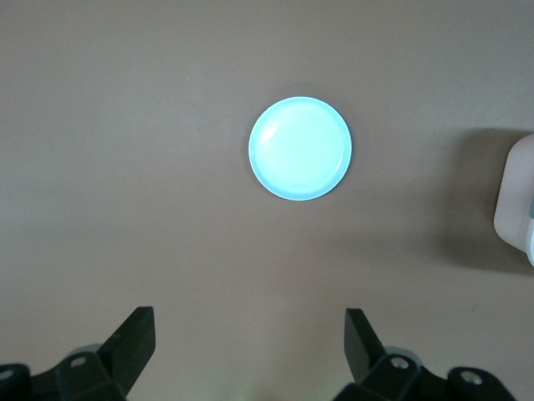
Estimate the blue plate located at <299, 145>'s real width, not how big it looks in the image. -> Just about 18.5 centimeters.
